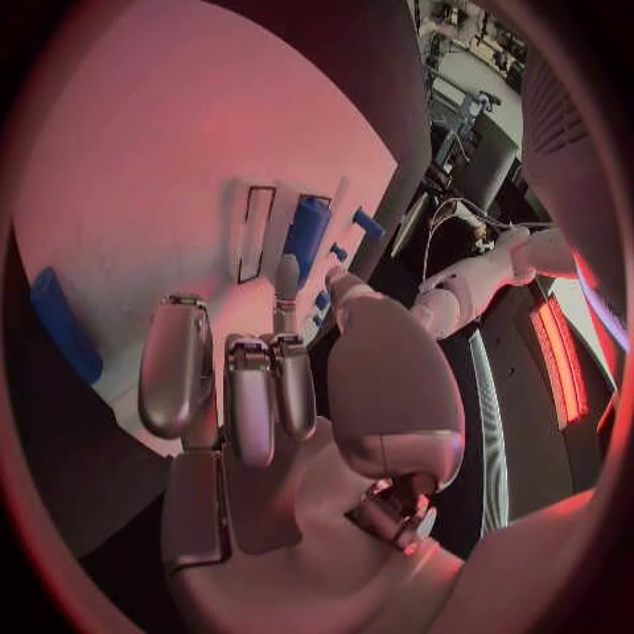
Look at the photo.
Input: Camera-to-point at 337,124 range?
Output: 10.8 cm
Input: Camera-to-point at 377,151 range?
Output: 17.3 cm
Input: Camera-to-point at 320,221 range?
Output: 11.4 cm
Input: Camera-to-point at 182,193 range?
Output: 6.3 cm
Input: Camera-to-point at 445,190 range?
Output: 54.1 cm
